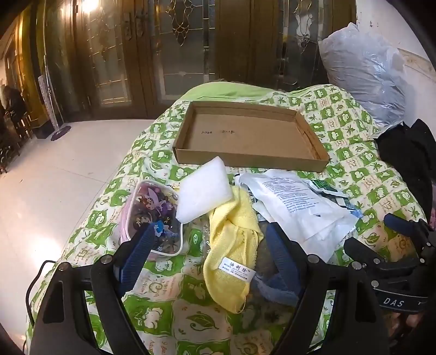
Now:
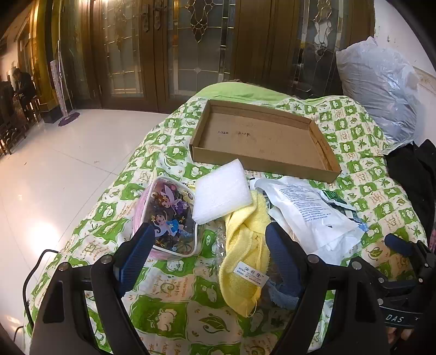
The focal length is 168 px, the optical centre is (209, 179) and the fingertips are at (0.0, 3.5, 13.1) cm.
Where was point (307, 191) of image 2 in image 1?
[293, 181]
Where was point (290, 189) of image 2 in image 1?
[275, 181]
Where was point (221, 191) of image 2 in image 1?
[203, 189]
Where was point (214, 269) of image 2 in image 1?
[202, 267]
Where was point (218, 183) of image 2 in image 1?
[200, 181]
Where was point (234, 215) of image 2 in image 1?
[216, 211]
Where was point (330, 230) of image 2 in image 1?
[319, 219]
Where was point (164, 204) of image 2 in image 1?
[149, 206]
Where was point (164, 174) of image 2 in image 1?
[150, 178]
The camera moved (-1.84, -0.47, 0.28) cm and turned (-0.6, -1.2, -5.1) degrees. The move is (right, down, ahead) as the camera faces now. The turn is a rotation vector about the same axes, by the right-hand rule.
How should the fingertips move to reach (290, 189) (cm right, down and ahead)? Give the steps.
Match in image 1: (275, 181)
Lens distortion: too large to triangulate
Depth ≈ 21.0 cm
Right of the camera ≈ 11.1 cm
Down from the camera ≈ 1.4 cm
From the fingertips = (right, down, depth) - fingertips = (11.1, 1.4, 21.0) - (0.0, 3.5, 13.1) = (11.1, -2.1, 7.9) cm
Would closing now pinch that exact spot? no
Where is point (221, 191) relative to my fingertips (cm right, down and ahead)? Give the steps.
Match in image 1: (203, 189)
Lens distortion: too large to triangulate
Depth ≈ 19.0 cm
Right of the camera = (x - centre x) · depth / focal length = (221 - 209) · 19.0 / 168 = 1.4 cm
Down from the camera = (y - centre y) · depth / focal length = (191 - 179) · 19.0 / 168 = 1.4 cm
From the fingertips = (right, down, depth) - fingertips = (1.4, 1.4, 19.0) - (0.0, 3.5, 13.1) = (1.4, -2.1, 5.9) cm
Would closing now pinch that exact spot? no
